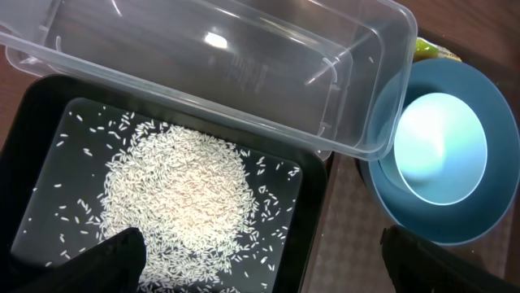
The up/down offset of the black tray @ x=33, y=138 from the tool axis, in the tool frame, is 0.02m down.
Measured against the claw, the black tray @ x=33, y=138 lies left.
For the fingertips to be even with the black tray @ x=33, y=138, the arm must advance 0.14m.
